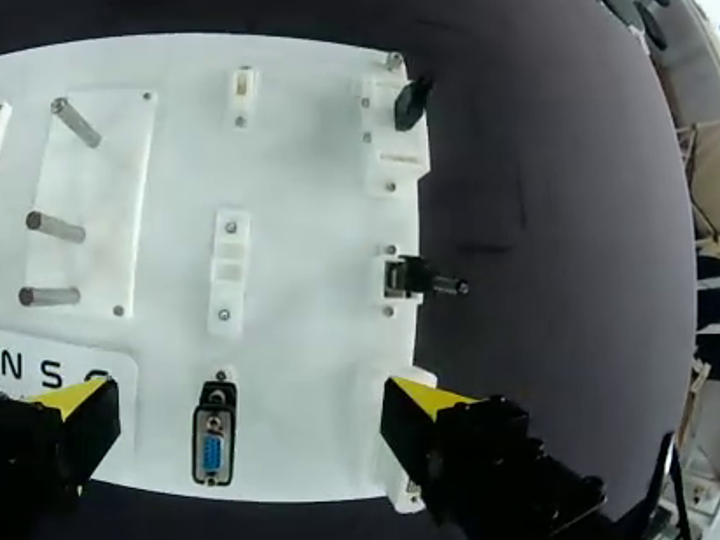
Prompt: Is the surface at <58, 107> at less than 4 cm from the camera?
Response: No.

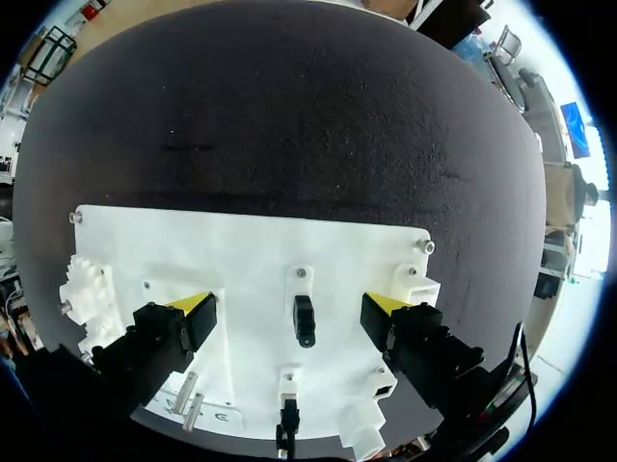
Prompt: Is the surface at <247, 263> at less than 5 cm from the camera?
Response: No.

